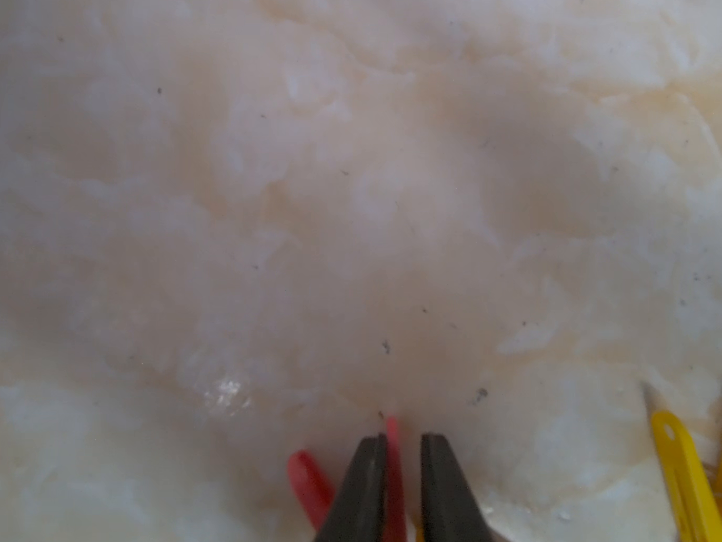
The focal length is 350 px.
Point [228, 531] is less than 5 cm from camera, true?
No.

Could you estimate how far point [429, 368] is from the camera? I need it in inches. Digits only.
4.1

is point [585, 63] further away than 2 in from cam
Yes.

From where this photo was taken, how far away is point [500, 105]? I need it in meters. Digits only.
0.104

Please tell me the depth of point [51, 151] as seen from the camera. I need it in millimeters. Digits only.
113

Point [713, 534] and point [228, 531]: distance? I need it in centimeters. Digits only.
13.2

